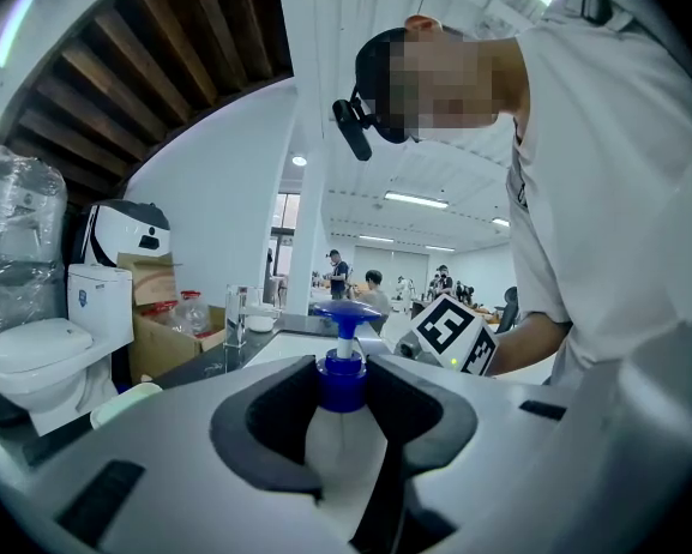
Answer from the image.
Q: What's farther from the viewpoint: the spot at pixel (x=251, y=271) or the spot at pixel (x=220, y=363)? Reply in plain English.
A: the spot at pixel (x=251, y=271)
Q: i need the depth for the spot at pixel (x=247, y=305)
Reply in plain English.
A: Estimated at 17.9 in.
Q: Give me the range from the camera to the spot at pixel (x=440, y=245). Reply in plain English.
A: Approximately 179.1 in.
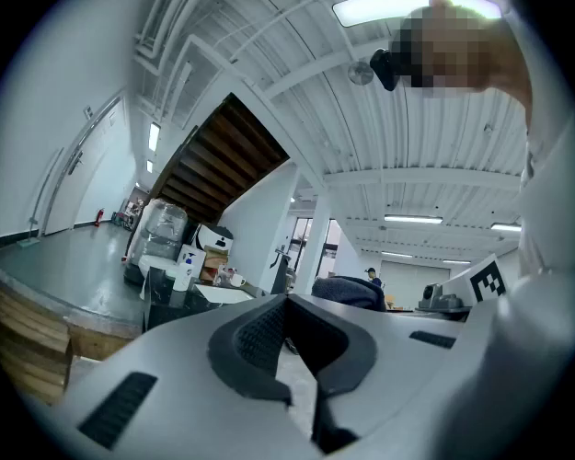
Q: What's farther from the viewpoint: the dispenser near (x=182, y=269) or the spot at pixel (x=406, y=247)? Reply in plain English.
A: the spot at pixel (x=406, y=247)
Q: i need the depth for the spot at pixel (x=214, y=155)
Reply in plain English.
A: Estimated at 73.3 in.
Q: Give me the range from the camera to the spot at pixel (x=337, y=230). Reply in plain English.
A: Approximately 177.8 in.
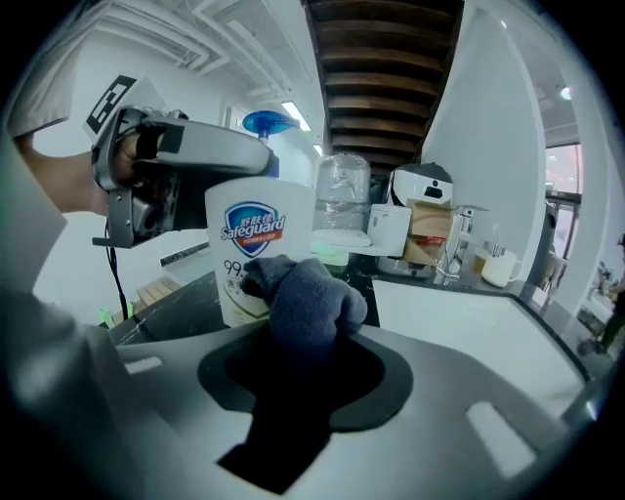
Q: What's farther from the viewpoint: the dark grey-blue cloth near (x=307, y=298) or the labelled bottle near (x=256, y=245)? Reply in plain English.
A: the labelled bottle
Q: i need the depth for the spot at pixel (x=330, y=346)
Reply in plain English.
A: Estimated at 2.9 in.
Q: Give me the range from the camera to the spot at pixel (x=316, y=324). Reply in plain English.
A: Approximately 2.9 in.
